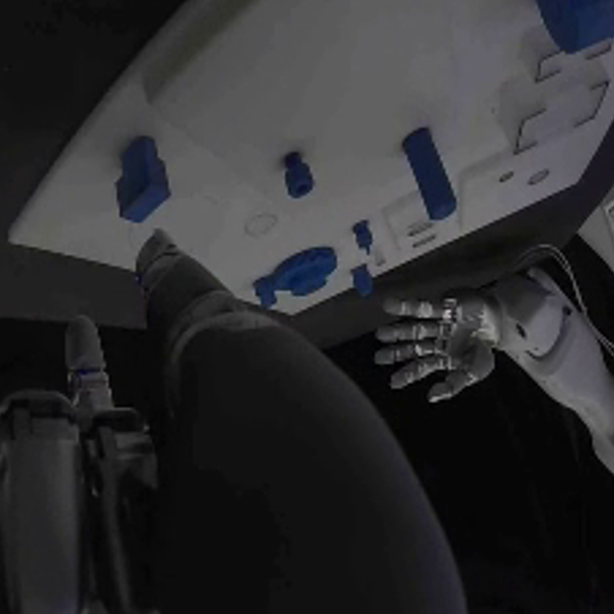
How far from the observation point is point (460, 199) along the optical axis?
1.039ft

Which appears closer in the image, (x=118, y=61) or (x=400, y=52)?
(x=118, y=61)

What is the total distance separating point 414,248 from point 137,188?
320mm

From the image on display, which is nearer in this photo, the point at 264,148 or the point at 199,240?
the point at 264,148

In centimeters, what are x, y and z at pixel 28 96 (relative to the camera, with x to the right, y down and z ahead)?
(-9.7, -7.0, 10.3)

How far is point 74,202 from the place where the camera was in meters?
0.16

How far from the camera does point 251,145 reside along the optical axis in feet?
0.52

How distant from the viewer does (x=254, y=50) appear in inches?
4.56

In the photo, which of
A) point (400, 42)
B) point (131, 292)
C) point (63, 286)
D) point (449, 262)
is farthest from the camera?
point (449, 262)

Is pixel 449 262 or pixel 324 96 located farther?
pixel 449 262

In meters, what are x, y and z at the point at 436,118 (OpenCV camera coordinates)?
(0.072, -0.079, 0.190)

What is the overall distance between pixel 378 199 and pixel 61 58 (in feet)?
0.77

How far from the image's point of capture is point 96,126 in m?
0.13

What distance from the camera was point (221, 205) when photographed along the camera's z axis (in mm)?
219

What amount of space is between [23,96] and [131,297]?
0.662 ft

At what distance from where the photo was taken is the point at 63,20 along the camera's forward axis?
90 mm

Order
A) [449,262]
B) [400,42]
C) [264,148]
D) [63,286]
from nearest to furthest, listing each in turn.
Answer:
[400,42]
[264,148]
[63,286]
[449,262]

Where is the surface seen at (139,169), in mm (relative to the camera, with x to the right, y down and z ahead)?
(-66, -48, 137)

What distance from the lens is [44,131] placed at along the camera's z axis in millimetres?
119

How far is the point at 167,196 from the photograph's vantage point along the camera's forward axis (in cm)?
14.3

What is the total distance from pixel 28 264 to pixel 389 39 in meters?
0.22

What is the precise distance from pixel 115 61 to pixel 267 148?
7.3 cm

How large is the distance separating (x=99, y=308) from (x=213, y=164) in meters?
0.18
